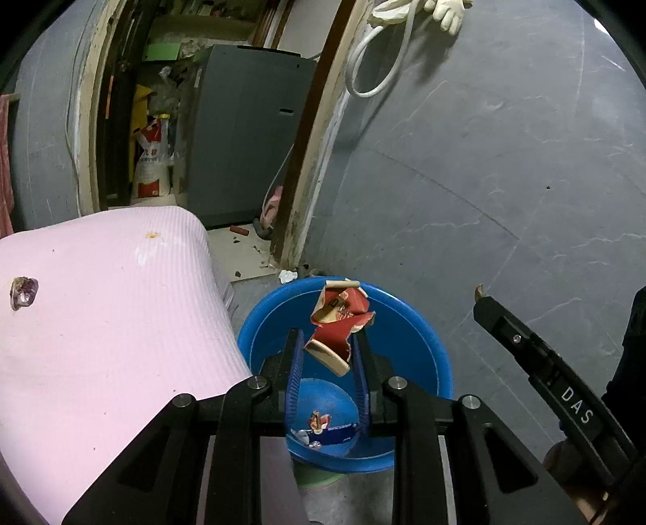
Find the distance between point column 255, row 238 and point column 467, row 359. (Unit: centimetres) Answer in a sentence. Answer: Point column 255, row 238 and point column 467, row 359 are 101.1 cm apart.
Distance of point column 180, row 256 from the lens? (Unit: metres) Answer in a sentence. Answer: The camera is separated from point column 180, row 256 by 0.193 m.
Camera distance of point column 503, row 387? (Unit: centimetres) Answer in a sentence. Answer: Point column 503, row 387 has a depth from the camera of 47.4 cm.
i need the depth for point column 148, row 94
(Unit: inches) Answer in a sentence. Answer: Seen from the camera, point column 148, row 94 lies at a depth of 33.6 in.
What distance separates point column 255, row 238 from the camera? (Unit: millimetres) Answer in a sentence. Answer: The depth of point column 255, row 238 is 1149 mm.
